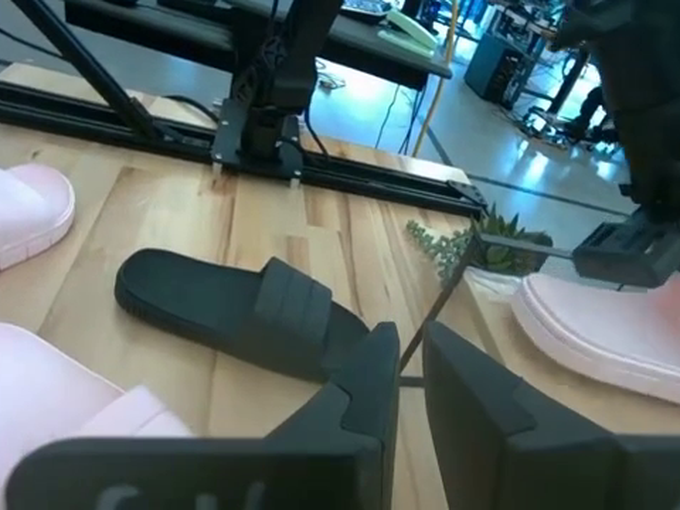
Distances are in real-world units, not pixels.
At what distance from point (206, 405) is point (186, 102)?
0.578 m

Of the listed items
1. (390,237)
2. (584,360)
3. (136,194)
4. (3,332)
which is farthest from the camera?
(390,237)

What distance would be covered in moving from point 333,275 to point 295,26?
29.6cm

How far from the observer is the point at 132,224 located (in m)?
0.520

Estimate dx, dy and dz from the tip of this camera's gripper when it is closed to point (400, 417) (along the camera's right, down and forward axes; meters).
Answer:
(0.037, 0.128, 0.303)

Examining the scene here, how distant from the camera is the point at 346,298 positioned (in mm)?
518

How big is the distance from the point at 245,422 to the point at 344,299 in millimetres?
188

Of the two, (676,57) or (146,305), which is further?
(146,305)

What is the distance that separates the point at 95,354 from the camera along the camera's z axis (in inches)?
15.06

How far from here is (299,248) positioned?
568 mm

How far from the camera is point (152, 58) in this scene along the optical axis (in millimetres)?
958

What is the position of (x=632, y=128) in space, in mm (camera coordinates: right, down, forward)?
(173, -75, 256)

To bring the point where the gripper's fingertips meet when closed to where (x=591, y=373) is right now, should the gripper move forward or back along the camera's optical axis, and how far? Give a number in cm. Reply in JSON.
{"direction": "forward", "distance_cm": 16.5}

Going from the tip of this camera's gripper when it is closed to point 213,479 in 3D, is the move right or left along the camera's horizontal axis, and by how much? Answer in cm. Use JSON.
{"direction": "left", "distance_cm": 2.8}

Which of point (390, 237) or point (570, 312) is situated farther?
point (390, 237)

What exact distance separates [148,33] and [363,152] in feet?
1.603

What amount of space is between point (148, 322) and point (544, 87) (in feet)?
15.979

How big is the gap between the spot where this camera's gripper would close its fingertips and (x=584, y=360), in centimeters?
21.7

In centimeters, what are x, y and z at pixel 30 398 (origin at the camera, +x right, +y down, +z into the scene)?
(-20.5, 9.6, 31.7)

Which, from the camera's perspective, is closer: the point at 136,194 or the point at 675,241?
the point at 675,241

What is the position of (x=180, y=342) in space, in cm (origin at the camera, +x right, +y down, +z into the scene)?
(-13.9, 7.7, 41.4)

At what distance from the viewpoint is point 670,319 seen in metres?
0.308

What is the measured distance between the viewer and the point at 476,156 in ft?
11.165

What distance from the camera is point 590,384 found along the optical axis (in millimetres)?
283

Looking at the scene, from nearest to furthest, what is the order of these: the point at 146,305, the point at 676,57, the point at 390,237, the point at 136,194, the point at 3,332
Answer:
the point at 676,57
the point at 3,332
the point at 146,305
the point at 136,194
the point at 390,237

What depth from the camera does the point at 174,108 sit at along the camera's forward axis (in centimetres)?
75.2

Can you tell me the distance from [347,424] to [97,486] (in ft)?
0.103
